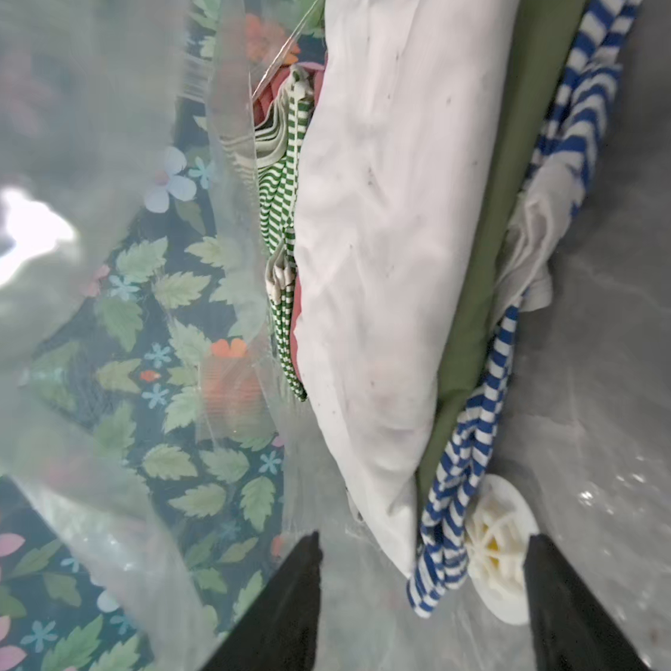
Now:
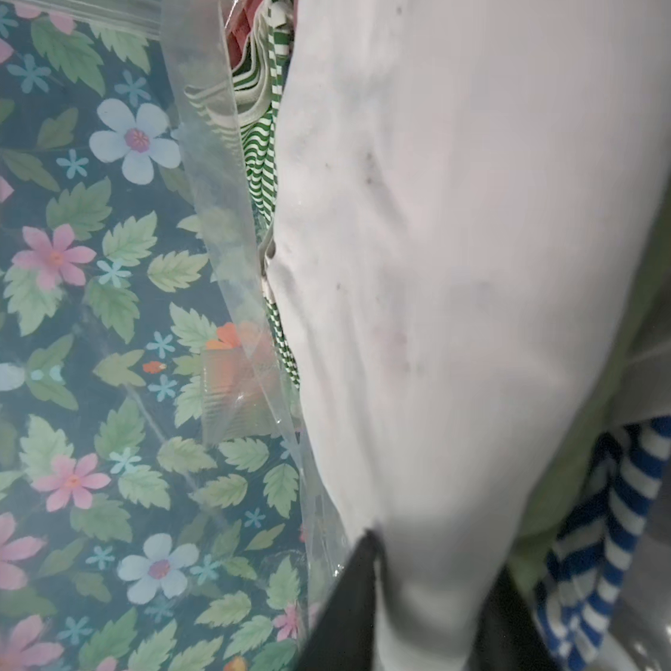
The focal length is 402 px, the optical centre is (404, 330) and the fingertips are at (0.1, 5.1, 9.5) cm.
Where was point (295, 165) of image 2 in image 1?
[313, 176]
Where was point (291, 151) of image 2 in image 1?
[311, 167]
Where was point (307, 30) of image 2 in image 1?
[330, 90]
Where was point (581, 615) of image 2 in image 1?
[472, 432]
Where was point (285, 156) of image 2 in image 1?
[306, 171]
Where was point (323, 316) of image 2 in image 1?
[334, 268]
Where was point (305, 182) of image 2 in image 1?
[321, 187]
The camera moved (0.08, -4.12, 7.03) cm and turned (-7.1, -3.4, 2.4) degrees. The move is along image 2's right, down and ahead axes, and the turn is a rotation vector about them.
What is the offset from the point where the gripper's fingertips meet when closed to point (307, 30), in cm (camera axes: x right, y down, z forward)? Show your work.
Match in image 1: (330, 90)
Lens distortion: small, but non-square pixels can throw off triangulation
Depth ≈ 14.8 cm
Right of the camera ≈ -3.6 cm
Down from the camera ≈ -10.4 cm
Offset = (right, down, depth) - fingertips = (-3.6, -10.4, 14.8) - (0.1, 5.1, 9.5) = (-3.7, -15.5, 5.3) cm
Would closing now pinch that exact spot? no
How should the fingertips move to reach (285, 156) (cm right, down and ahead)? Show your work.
Match in image 1: (306, 171)
Lens distortion: small, but non-square pixels can throw off triangulation
Depth ≈ 17.1 cm
Right of the camera ≈ -5.1 cm
Down from the camera ≈ -7.0 cm
Offset = (right, down, depth) - fingertips = (-5.1, -7.0, 17.1) - (0.1, 5.1, 9.5) = (-5.2, -12.1, 7.6) cm
Would closing now pinch that exact spot? no
